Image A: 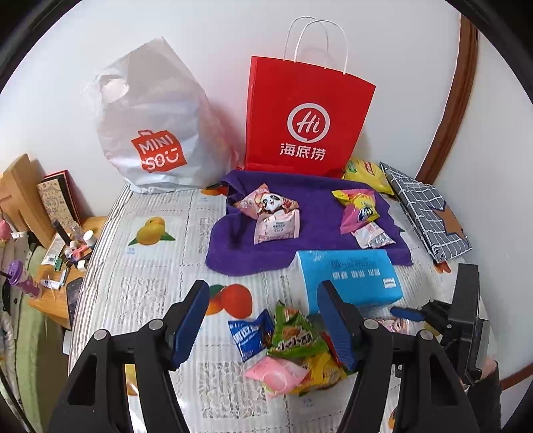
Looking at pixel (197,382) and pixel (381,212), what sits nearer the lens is pixel (197,382).
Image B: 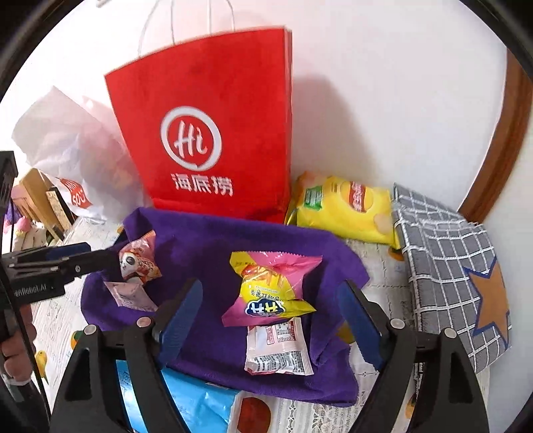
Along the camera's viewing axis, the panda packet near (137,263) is 218mm out.
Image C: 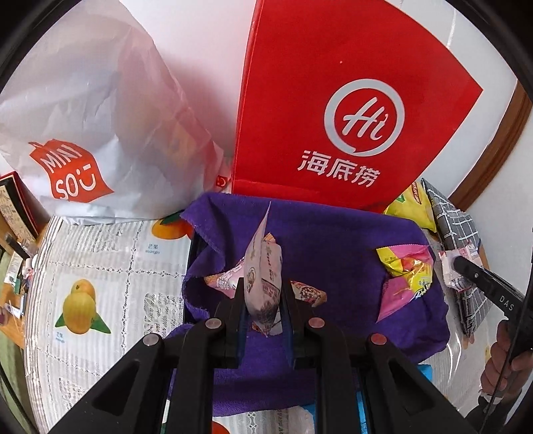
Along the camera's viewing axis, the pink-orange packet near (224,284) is 173mm out.
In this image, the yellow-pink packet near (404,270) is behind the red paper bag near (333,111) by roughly 45mm.
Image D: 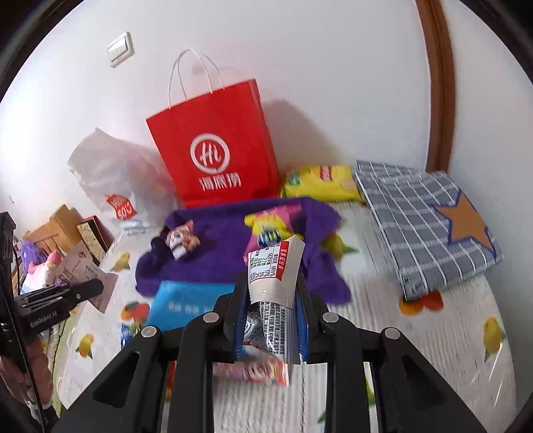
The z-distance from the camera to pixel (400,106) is 378mm.
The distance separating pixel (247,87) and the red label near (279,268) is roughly 301mm.
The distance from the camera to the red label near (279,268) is 106mm.
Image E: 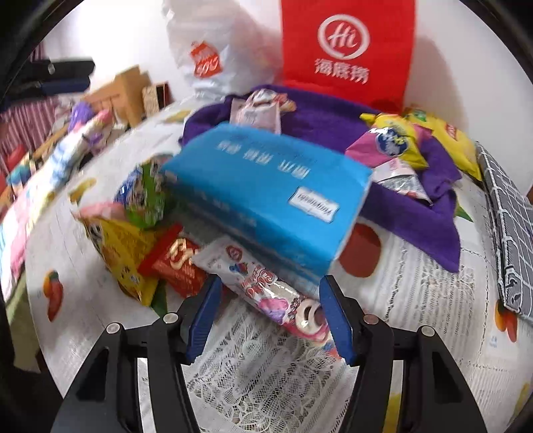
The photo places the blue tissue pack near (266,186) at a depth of 125mm.
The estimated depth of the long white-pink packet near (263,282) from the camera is 128mm.
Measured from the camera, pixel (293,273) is 151mm away.
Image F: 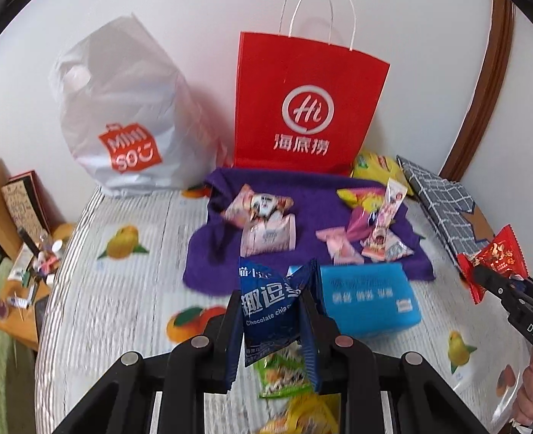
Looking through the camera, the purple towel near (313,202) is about 418mm away.
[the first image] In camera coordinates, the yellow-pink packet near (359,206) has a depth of 353mm.
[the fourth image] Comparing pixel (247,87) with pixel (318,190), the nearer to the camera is pixel (247,87).
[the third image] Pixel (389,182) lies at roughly 213mm from the camera.
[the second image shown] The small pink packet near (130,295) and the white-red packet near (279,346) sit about 184mm from each other.
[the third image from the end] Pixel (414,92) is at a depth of 341mm.
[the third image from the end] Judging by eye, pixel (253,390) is 196mm from the camera.
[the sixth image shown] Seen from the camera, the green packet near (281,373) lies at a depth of 177mm.
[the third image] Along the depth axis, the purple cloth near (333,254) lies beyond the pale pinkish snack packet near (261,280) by 150mm.
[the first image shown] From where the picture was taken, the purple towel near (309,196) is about 434mm away.
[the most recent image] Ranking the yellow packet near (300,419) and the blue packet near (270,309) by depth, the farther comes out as the yellow packet.
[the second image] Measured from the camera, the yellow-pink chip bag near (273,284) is 192mm away.
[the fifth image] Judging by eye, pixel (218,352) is 116mm from the camera.
